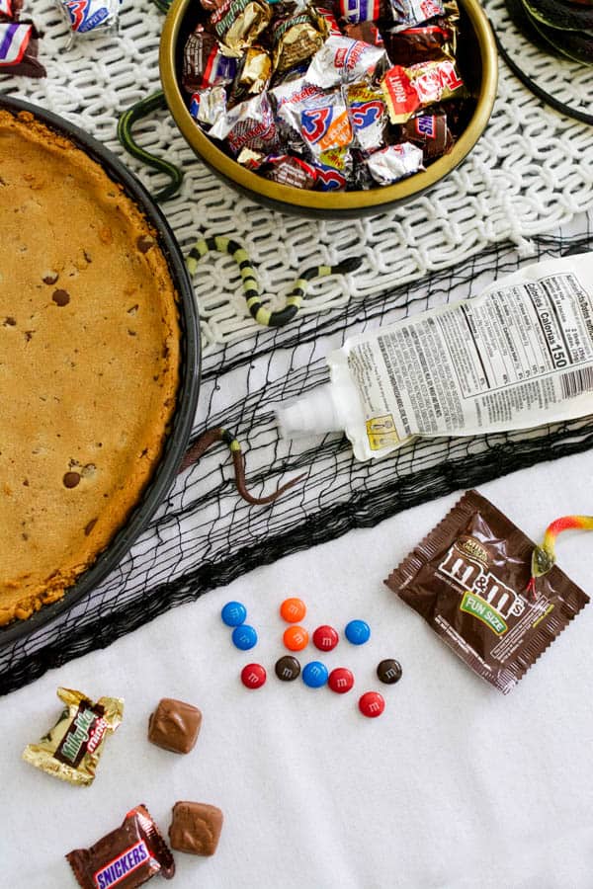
**To grasp the red candy wrapper seen at (420, 87), what opening width is needed (mm)? Return JSON.**
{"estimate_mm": 21}

**I need the length of the red candy wrapper seen at (420, 87). (in mm) Return JSON.**
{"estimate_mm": 36}

**How big is the brown candy wrapper seen at (76, 737) along its longest side (mm)? Return JSON.**
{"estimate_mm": 49}

**How broad is the unwrapped chocolate square seen at (174, 725) (mm)? Return JSON.**
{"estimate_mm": 27}

**What depth does the camera see the unwrapped chocolate square seen at (174, 725) at (mm)? Return JSON.**
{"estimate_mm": 591}

